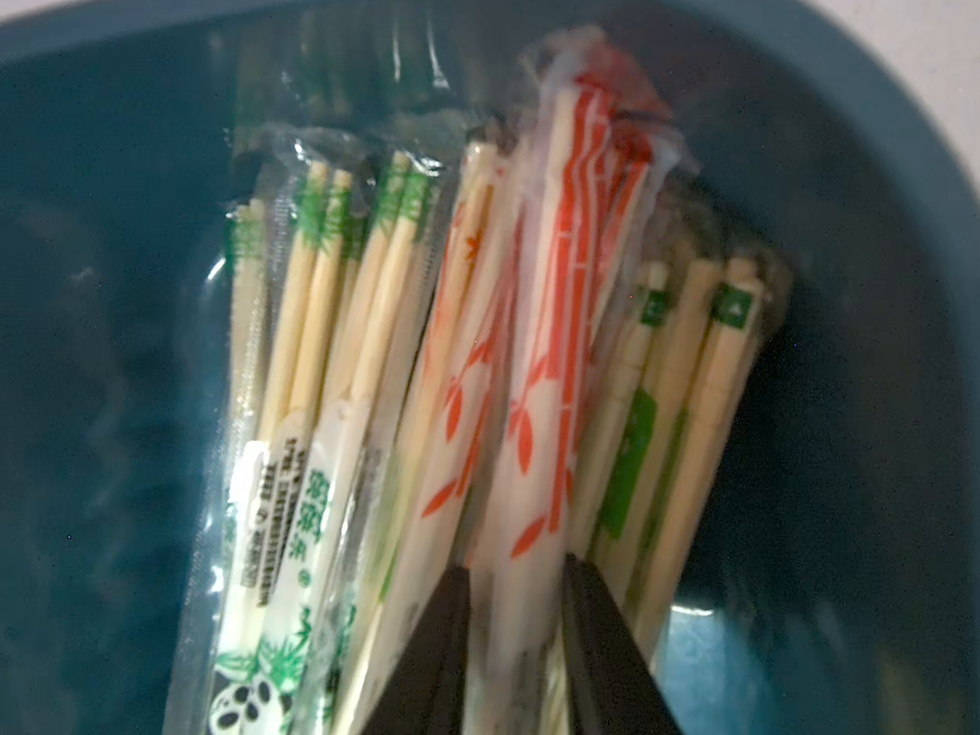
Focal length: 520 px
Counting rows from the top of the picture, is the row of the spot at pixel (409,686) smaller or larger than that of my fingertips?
The row number is larger for the spot at pixel (409,686).
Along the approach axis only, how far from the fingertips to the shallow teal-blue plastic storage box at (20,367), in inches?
About 1.1 inches along the axis.
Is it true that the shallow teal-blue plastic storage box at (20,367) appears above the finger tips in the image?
Yes.
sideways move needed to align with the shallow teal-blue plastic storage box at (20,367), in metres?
It's 0.108 metres to the left.
